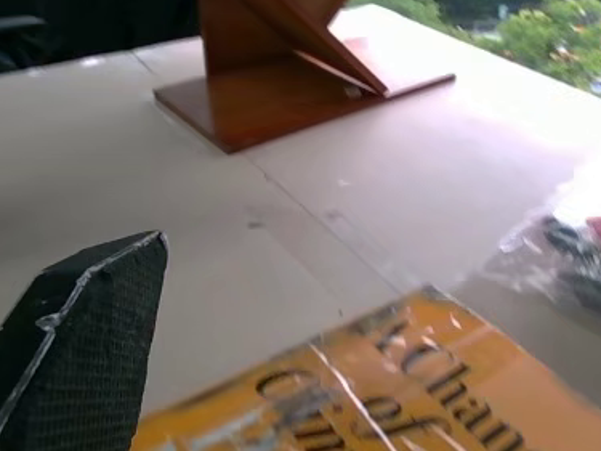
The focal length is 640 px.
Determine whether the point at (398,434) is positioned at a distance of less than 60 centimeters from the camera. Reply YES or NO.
YES

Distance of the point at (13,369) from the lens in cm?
6.5

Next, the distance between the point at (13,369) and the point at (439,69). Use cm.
62.4

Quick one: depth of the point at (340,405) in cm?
27.9

